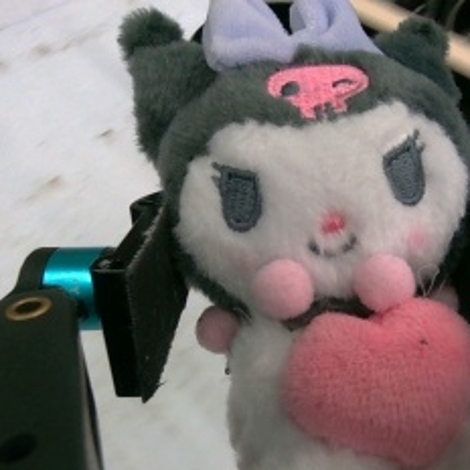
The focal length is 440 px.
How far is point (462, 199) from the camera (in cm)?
9.0
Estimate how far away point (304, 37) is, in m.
0.10
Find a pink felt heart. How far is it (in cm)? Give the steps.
Location: (387, 379)
Edge pixels: (358, 452), (401, 302)
Apparent size = sqrt((401 - 358)**2 + (452 - 302)**2) = 156 px
True size ~ 2.6 cm
Distance from the camera = focal length * true size / apparent size = 440 * 2.6 / 156 = 7.3 cm
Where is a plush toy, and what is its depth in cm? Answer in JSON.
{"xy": [317, 244], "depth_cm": 8.2}
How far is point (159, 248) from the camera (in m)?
0.09
